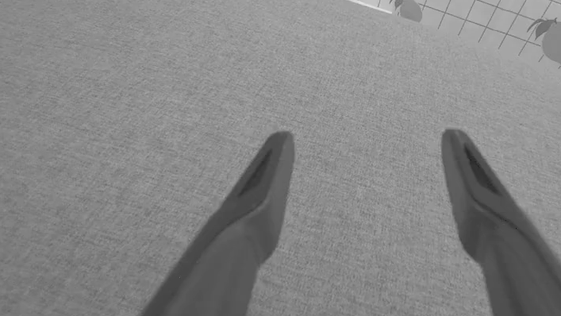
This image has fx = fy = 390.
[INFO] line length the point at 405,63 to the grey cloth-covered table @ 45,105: 231 millimetres
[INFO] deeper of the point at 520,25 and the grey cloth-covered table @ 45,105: the point at 520,25
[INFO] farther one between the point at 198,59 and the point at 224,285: the point at 198,59
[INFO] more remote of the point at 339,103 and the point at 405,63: the point at 405,63
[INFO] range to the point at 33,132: 207 millimetres
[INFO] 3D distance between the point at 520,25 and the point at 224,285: 911 millimetres
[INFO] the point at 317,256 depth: 175 millimetres
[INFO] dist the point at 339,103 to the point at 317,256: 105 millimetres
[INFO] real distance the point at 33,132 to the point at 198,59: 99 millimetres
